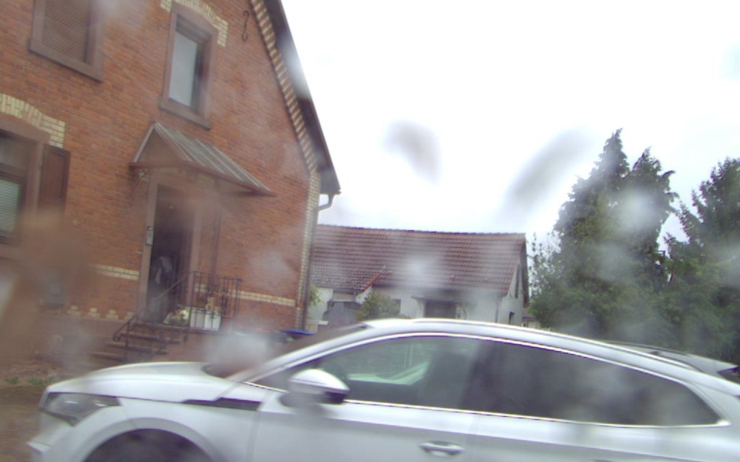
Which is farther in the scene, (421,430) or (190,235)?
(190,235)

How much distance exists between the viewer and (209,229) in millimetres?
13877

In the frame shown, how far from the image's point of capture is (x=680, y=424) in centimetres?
391

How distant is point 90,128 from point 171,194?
211cm

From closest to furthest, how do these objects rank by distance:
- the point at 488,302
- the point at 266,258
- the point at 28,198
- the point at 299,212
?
the point at 28,198, the point at 266,258, the point at 299,212, the point at 488,302

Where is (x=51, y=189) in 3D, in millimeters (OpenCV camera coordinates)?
(-4763, -582, 10746)

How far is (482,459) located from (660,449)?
3.26 ft

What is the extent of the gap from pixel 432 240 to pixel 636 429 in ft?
102

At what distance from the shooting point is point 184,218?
53.5ft

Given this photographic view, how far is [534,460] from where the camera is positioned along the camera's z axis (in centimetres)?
373

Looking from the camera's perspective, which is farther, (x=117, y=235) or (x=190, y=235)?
(x=190, y=235)

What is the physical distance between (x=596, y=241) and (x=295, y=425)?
2350 centimetres

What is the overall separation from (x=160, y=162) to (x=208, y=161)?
0.87 meters

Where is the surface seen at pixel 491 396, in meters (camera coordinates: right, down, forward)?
(0.65, 0.86, 3.82)

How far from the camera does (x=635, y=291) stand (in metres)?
26.3

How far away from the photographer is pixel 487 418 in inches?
146

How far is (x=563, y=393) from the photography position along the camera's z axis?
12.7ft

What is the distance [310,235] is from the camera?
16853 mm

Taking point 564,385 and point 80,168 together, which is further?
point 80,168

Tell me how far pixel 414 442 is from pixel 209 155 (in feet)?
33.7

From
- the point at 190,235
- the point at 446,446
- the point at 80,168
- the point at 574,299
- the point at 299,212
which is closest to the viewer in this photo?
the point at 446,446

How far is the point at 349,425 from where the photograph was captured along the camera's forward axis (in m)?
3.69

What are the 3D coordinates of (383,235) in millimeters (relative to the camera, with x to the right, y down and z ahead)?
(691, 228, 36047)
